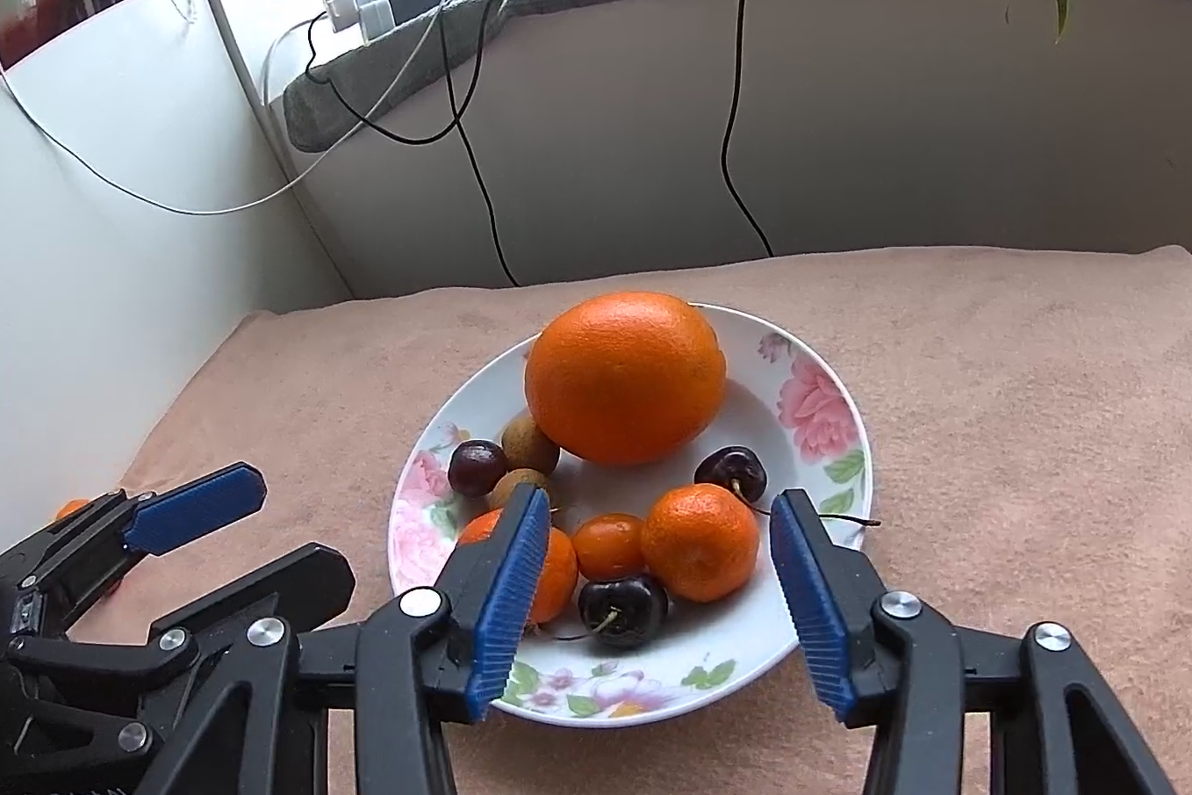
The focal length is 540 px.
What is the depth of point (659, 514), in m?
0.159
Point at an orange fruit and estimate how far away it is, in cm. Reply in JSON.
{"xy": [628, 372], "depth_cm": 17.9}
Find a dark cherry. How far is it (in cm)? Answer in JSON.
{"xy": [623, 614], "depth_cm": 15.0}
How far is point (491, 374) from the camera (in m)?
0.242
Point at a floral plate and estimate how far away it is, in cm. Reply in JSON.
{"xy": [789, 408], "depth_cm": 19.9}
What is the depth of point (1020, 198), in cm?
36.3
